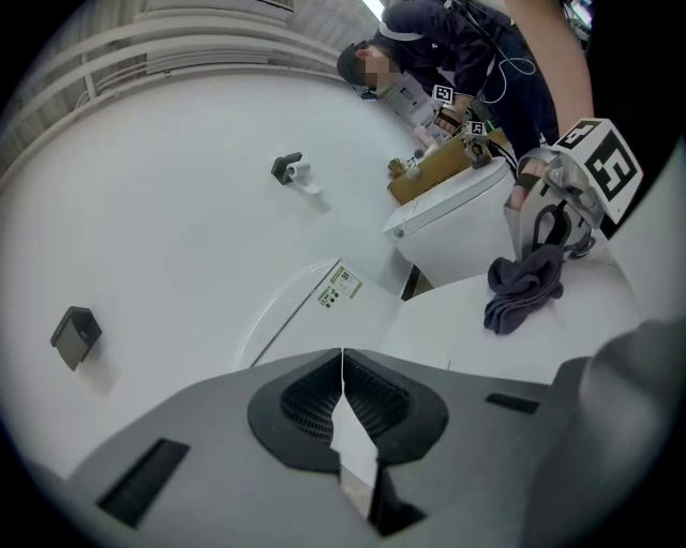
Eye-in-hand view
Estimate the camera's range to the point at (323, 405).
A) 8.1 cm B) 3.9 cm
A)
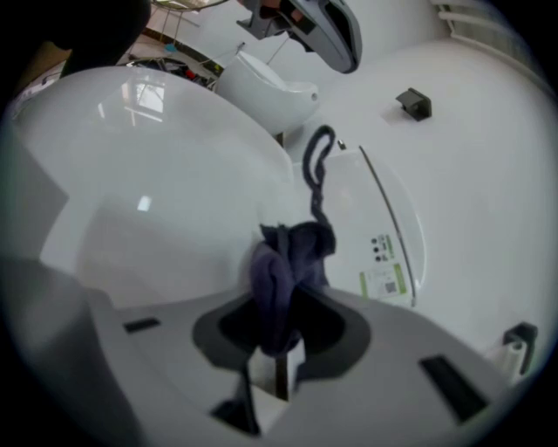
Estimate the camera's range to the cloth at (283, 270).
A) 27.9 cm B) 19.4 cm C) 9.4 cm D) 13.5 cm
C)
